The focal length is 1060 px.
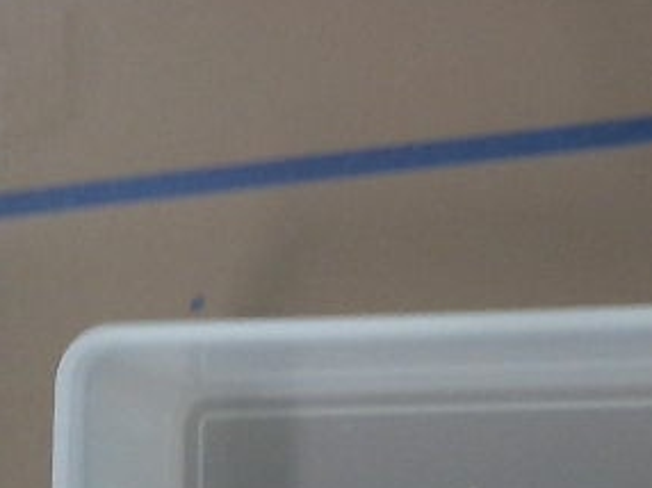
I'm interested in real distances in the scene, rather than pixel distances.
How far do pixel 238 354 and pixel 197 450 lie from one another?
4.2cm

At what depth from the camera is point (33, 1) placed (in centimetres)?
39.9

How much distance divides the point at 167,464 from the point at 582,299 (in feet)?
0.48

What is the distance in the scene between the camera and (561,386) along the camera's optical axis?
0.35 m

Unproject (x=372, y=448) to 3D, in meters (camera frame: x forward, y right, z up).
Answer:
(0.353, 0.015, -0.067)

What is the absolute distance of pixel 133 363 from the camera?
1.016ft

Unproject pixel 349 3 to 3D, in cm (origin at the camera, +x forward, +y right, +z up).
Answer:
(38.4, 0.9, 8.8)

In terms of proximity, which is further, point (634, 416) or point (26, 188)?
point (26, 188)

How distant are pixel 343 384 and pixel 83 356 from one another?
102mm

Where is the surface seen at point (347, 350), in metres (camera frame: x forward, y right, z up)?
(0.345, 0.007, -0.034)

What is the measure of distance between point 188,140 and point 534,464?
0.534 ft

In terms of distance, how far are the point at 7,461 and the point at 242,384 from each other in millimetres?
87

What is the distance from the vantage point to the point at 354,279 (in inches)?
14.35

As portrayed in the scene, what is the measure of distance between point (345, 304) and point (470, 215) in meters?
0.05

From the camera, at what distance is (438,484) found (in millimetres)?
348

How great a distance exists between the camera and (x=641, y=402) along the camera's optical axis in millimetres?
346

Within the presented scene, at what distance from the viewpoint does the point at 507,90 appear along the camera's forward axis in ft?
1.22

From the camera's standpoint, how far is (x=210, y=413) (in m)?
0.36

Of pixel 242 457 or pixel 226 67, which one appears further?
pixel 226 67

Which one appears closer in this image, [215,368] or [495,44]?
[215,368]

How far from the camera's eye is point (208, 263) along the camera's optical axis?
372mm
